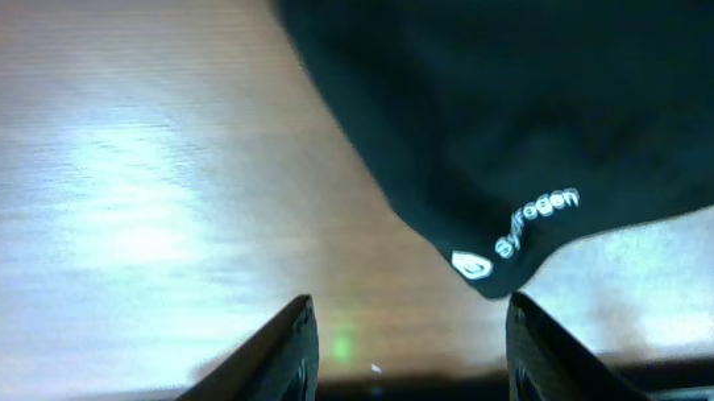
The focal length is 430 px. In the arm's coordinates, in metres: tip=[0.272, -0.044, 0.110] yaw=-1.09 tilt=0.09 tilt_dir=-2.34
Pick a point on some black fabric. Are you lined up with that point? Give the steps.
Black fabric: pixel (588, 63)
Going straight down, the gripper lands at: (407, 103)
Error right in the image ≈ 0.080 m
Error up in the image ≈ 0.020 m
Image right, in the arm's axes = (cos(yaw), sin(yaw)) = (cos(-1.09), sin(-1.09)) = (0.462, -0.887)
Image up, in the arm's axes = (-sin(yaw), cos(yaw)) = (0.887, 0.462)
Move = error right × image right + error up × image up = 0.080 × (0.462, -0.887) + 0.020 × (0.887, 0.462) = (0.055, -0.062) m
Target = tip + move = (0.272, -0.044) + (0.055, -0.062) = (0.327, -0.106) m
Length of the move = √(0.055² + (-0.062)²) = 0.083 m
Lined up (within 0.02 m)? 0.083 ≥ 0.02, so no
